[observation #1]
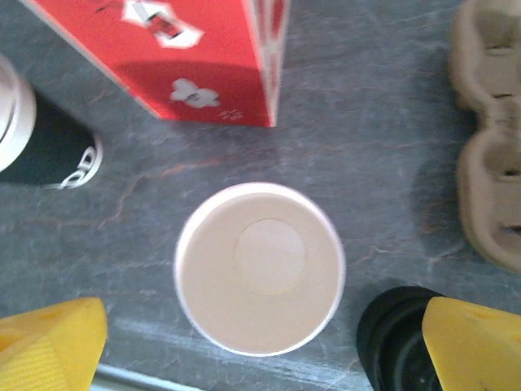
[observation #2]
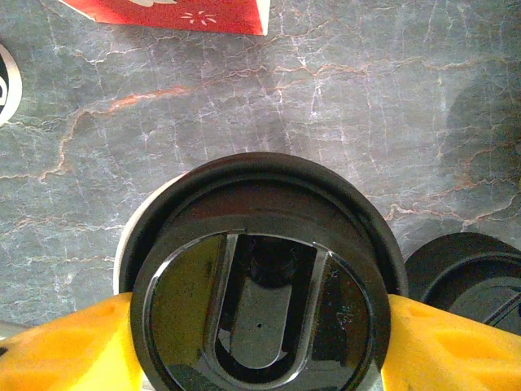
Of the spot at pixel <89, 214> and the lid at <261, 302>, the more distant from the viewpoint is the spot at pixel <89, 214>.
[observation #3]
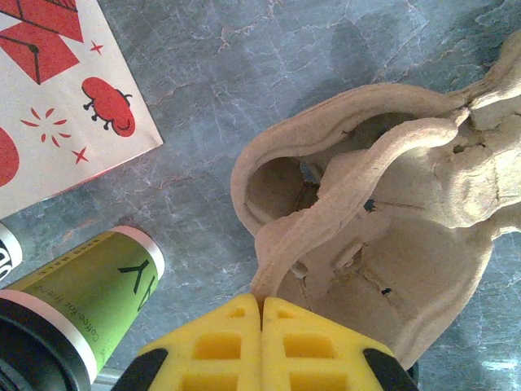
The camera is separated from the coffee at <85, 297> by 7.4in.
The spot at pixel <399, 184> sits 5.2in from the camera.
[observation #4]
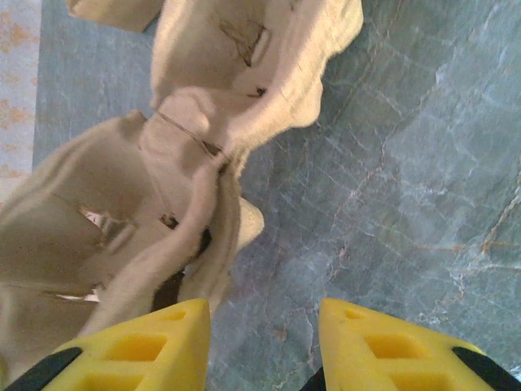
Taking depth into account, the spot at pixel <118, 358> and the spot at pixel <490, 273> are 5.7in apart.
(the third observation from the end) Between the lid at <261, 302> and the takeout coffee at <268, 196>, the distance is 1.1in.
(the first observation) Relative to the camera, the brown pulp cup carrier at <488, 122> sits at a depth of 8.8in.
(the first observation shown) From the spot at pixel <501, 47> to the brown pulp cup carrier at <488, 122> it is 3.8in.
